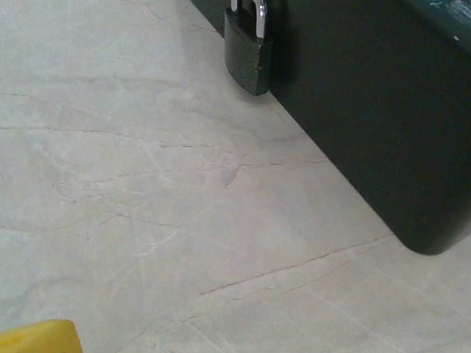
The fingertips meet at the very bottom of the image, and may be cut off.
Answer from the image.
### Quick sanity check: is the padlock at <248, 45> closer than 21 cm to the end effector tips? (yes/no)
Yes

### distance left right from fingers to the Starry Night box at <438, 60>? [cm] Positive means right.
+4.0

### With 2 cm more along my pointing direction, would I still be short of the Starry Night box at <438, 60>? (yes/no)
Yes

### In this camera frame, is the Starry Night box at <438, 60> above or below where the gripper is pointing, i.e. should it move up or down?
up

